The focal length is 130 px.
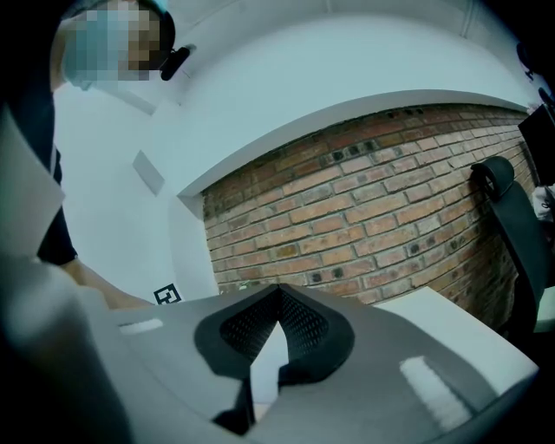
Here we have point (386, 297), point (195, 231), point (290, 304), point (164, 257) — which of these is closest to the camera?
point (290, 304)

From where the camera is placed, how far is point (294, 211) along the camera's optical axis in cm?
49.9

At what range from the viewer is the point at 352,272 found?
0.400m

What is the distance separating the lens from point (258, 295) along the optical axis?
80 millimetres

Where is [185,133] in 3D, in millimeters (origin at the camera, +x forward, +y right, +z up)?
(593, -559, 513)

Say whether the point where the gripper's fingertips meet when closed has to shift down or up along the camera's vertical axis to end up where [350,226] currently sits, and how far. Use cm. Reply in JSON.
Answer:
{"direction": "up", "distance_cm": 2.9}

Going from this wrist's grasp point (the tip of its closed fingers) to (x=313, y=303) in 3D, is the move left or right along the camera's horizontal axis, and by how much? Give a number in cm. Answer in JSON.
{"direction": "right", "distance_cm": 2.7}

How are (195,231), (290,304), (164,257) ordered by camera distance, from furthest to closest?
(195,231)
(164,257)
(290,304)

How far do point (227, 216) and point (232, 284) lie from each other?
32.9cm

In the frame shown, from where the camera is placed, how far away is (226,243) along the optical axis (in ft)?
1.980

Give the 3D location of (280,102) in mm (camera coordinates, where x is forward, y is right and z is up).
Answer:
(392, 3, 435)

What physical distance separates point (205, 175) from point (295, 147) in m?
0.406

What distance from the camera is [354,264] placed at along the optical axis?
0.402 m

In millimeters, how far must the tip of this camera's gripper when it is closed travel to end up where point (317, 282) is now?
402

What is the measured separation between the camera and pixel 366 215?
1.322 feet

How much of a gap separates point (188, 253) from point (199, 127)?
663 millimetres

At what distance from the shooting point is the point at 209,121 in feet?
1.739

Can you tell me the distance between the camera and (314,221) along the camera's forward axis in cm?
46.7

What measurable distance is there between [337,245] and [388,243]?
17.7cm

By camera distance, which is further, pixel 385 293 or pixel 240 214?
pixel 240 214

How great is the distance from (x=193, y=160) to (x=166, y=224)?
1.080 ft

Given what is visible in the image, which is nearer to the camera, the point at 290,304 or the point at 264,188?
the point at 290,304

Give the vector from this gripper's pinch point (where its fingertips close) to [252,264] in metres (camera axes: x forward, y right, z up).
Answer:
(0.434, -0.108, -0.142)

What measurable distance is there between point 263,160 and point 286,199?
225mm

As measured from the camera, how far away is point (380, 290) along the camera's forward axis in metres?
0.356

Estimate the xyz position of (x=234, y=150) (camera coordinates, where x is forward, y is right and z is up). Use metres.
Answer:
(0.443, -0.168, 0.259)
